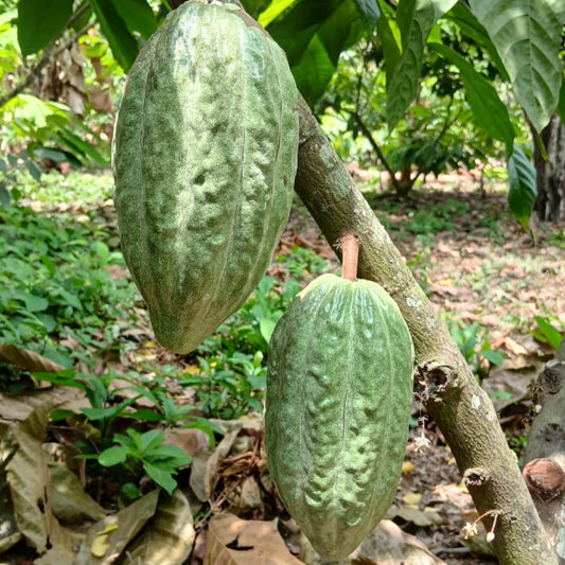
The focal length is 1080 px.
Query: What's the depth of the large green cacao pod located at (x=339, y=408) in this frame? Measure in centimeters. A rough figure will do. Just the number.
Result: 70
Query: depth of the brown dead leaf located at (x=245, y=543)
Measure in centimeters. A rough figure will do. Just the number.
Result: 121
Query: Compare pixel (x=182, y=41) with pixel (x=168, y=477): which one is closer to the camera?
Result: pixel (x=182, y=41)
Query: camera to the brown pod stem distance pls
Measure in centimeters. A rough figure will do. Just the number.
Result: 74
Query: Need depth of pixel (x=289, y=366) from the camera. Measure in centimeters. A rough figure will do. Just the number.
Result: 71
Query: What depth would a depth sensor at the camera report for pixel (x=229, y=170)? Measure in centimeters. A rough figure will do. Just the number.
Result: 63
